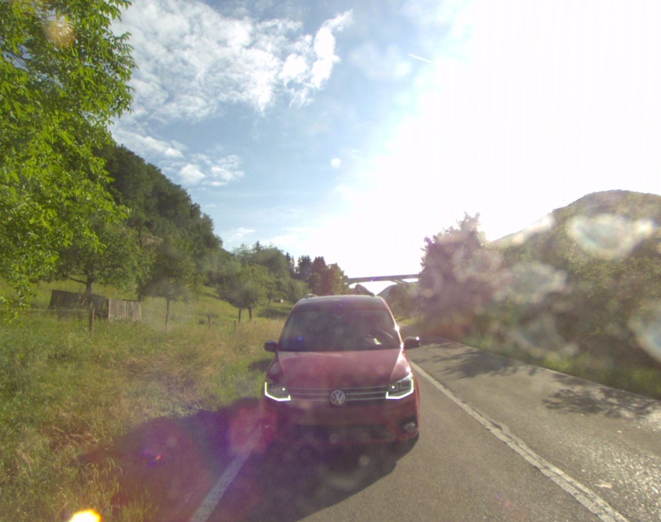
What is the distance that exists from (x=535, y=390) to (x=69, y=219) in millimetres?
10449

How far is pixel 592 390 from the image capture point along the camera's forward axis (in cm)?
791

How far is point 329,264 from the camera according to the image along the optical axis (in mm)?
67981

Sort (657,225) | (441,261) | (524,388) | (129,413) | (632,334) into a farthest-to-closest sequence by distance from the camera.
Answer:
(441,261) > (657,225) > (632,334) > (524,388) > (129,413)

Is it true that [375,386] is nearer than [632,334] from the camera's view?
Yes

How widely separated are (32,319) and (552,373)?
13.9m

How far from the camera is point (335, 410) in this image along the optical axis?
3.93 metres

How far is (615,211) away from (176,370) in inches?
727

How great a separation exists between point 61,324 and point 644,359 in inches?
624

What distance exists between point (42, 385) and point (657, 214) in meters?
20.5

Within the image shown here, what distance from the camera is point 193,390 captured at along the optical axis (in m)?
7.92

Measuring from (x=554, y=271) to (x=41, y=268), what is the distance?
16465mm

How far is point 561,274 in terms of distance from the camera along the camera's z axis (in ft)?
52.5

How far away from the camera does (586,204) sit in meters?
21.8

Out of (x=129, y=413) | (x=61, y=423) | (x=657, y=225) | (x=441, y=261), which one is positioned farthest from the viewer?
(x=441, y=261)

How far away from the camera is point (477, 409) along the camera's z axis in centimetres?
665

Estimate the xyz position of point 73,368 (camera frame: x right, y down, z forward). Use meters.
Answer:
(-4.84, 2.03, 7.70)

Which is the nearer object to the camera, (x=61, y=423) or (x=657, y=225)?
(x=61, y=423)

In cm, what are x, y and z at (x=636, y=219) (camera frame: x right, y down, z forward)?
(1291, -166, 1830)

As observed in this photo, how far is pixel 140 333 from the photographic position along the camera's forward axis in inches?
472

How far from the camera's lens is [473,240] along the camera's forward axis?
32.3 m

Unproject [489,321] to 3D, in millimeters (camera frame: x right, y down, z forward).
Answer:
(9149, 3571, 24050)

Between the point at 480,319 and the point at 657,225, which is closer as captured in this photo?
the point at 657,225
